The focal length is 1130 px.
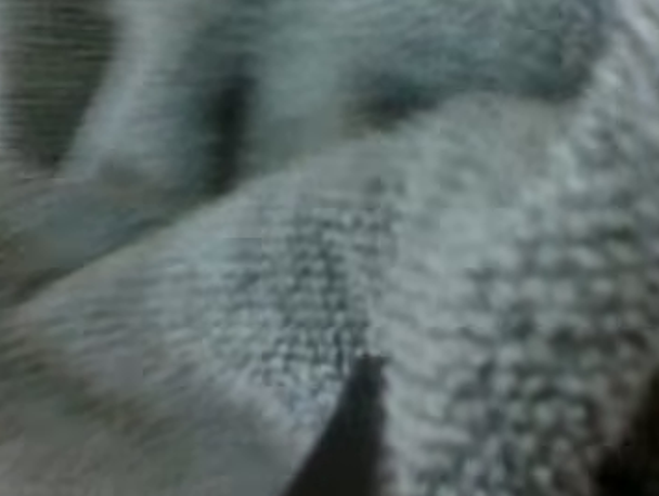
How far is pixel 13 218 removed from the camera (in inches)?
6.81

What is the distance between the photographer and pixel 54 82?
0.637 ft

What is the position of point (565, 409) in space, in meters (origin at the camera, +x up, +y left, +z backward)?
(-0.013, -0.019, -0.091)

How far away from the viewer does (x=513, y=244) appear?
9.4cm

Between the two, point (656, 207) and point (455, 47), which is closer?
point (656, 207)

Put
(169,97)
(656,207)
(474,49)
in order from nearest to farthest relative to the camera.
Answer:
(656,207) → (474,49) → (169,97)

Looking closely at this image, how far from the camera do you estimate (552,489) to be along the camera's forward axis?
0.090 metres

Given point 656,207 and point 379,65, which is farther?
point 379,65

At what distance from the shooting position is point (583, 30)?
4.52 inches

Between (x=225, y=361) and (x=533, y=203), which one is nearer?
(x=533, y=203)

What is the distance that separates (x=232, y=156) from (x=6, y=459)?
54 millimetres

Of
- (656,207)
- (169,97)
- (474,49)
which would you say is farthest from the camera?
(169,97)

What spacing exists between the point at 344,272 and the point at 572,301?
0.131 ft

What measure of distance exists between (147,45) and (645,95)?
10.2cm

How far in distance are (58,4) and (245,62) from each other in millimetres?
44

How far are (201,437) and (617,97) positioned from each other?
7.3 centimetres

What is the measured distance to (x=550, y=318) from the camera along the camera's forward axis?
9.1 cm

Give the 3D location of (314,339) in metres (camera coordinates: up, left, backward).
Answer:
(-0.010, 0.002, -0.129)

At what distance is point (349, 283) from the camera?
12.6cm

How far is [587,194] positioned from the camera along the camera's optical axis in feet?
0.300

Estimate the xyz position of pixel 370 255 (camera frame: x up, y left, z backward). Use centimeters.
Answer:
(-0.1, -0.4, -12.4)

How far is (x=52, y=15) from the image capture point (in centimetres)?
19.5
